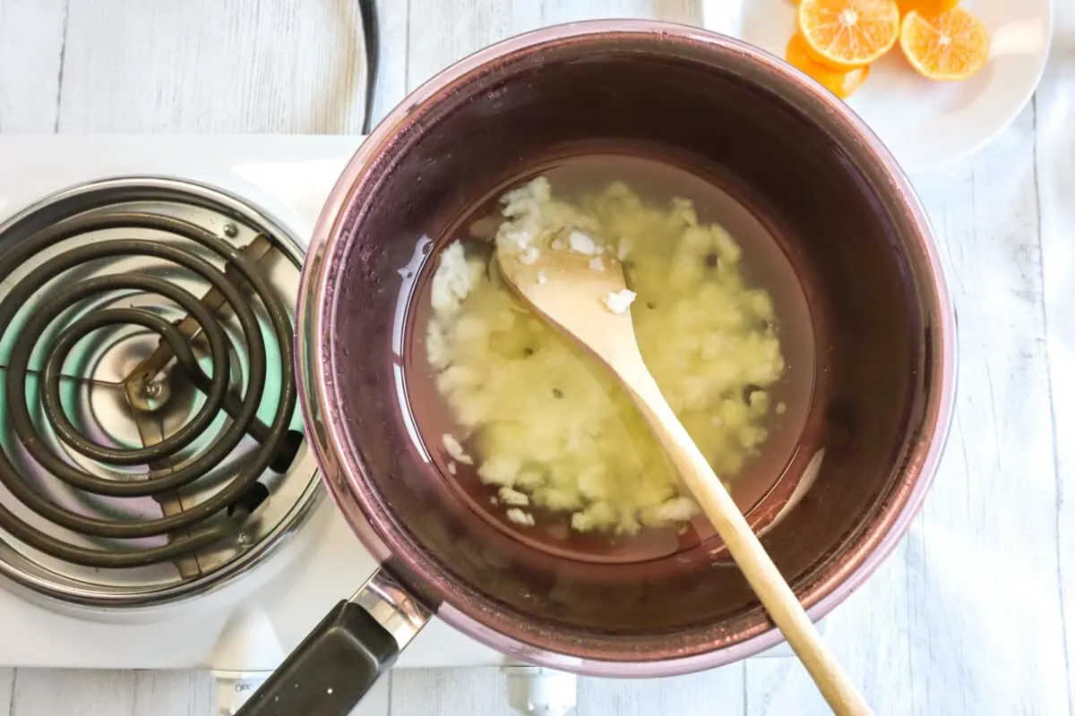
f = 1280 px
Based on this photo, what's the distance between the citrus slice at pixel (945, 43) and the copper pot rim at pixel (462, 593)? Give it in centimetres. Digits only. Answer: 37.5
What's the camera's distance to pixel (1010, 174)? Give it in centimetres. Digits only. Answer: 61.1
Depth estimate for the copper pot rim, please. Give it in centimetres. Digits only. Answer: 38.7
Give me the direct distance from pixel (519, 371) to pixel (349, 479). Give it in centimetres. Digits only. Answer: 10.4
